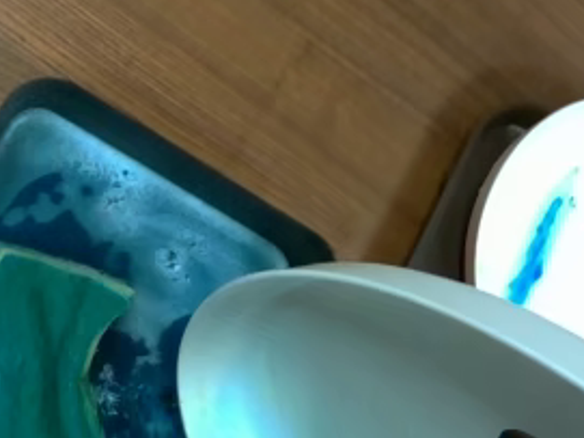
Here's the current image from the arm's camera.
Q1. How far away from the viewer does the spot at pixel (22, 35) sit, in meters? Roughly is fine. Tell me briefly.
A1. Estimated at 0.32 m.

Q2. Is the spot at pixel (220, 70) nearer to the camera than the spot at pixel (14, 270), or the other way round? Tell me briefly.
A2. Should be the spot at pixel (14, 270).

Q3. What depth does the camera see the spot at pixel (397, 173) at, in meters? Roughly is fine. Tell me briefly.
A3. Depth: 0.43 m.

Q4. Give the depth of the spot at pixel (404, 173) relative to the camera. (in meters) Roughly is fine. Answer in a sentence.
A4. It's about 0.43 m away.

Q5. Report the point-to-point distance between the spot at pixel (14, 270) and the spot at pixel (220, 70). (in meters) Roughly is fine. Answer in a sentence.
A5. It's about 0.16 m.

Q6. Need depth of the spot at pixel (332, 35) from the camera. (in meters) Roughly is fine. Answer in a sentence.
A6. Its depth is about 0.41 m.

Q7. distance camera the spot at pixel (257, 238)
(in meters) Roughly is fine. Tell me briefly.
A7. Roughly 0.38 m from the viewpoint.

